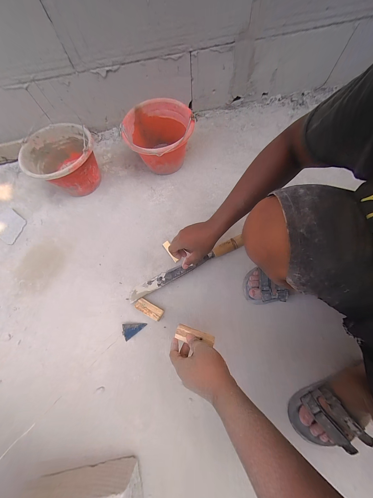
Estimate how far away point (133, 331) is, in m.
0.49
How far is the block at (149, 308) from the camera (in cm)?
52.9
